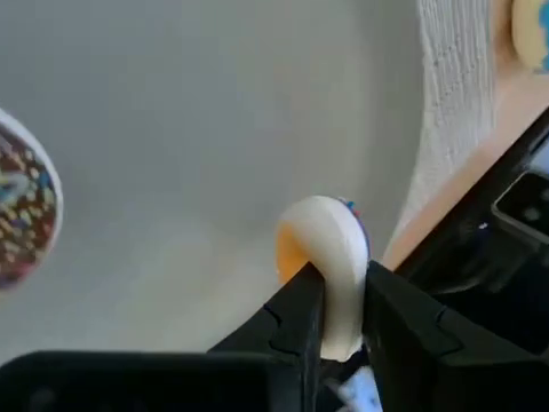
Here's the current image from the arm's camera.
Which has the larger depth value, the purple donut at pixel [326, 269] or the point at [216, 108]? Answer in a sentence.
The point at [216, 108] is further.
Depth to the point at [200, 342], please. Measure in inches. Answer in a sentence.
Its depth is about 5.8 in.
Hey, which is nearer the camera, the point at [24, 175] or the point at [411, 177]? Answer in a sentence.
The closer one is the point at [24, 175].
